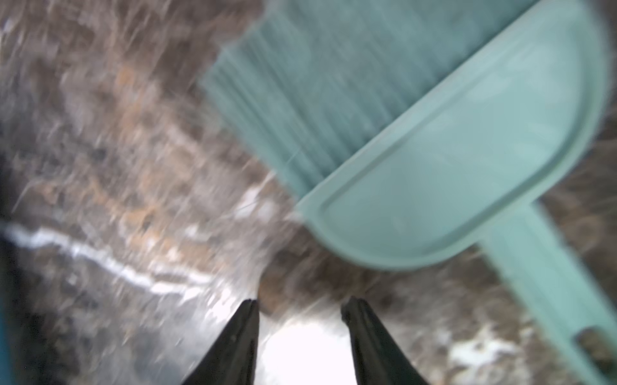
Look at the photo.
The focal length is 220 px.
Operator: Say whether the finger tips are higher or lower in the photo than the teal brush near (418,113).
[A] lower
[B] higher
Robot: A
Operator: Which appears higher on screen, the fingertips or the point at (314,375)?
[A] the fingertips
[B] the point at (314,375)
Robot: A
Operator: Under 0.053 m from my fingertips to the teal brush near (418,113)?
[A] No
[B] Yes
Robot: A
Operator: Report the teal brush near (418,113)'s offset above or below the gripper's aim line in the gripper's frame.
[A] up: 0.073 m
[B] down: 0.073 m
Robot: A
